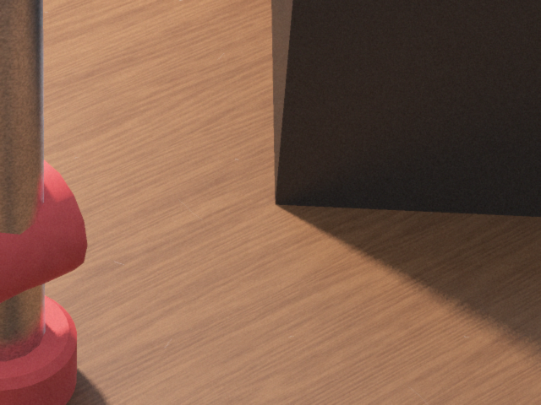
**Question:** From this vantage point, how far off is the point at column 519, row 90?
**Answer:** 107.7 centimeters

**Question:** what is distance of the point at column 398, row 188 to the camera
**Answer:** 111.7 centimeters

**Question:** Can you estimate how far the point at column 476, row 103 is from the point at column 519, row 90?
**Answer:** 2.4 centimeters

